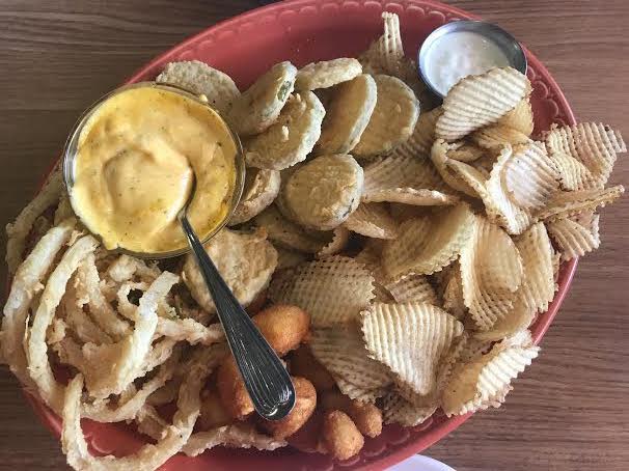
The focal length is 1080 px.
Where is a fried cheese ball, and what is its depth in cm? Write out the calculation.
Position in the image: (297, 411)
Opposite edges: (275, 438), (311, 383)
Span in the image = sqrt((311 - 275)**2 + (438 - 383)**2) = 66 px
Actual span ~ 3.7 cm
Depth = focal length * actual span / span in the image = 1080 * 3.7 / 66 = 60.5 cm
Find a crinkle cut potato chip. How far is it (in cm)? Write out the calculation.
Position in the image: (489, 273)
Opposite edges: (488, 329), (489, 221)
Span in the image = sqrt((489 - 488)**2 + (329 - 221)**2) = 108 px
Actual span ~ 6.3 cm
Depth = focal length * actual span / span in the image = 1080 * 6.3 / 108 = 63.0 cm
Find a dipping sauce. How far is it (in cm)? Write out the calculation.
Position in the image: (152, 169)
Opposite edges: (85, 223), (216, 115)
Span in the image = sqrt((216 - 85)**2 + (223 - 115)**2) = 170 px
Actual span ~ 9.3 cm
Depth = focal length * actual span / span in the image = 1080 * 9.3 / 170 = 59.1 cm
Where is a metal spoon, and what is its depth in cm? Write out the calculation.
Position in the image: (244, 336)
Opposite edges: (192, 176), (281, 417)
Span in the image = sqrt((281 - 192)**2 + (417 - 176)**2) = 257 px
Actual span ~ 13.9 cm
Depth = focal length * actual span / span in the image = 1080 * 13.9 / 257 = 58.4 cm
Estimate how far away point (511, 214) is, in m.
0.634
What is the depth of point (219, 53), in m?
0.676
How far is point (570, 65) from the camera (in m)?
0.706
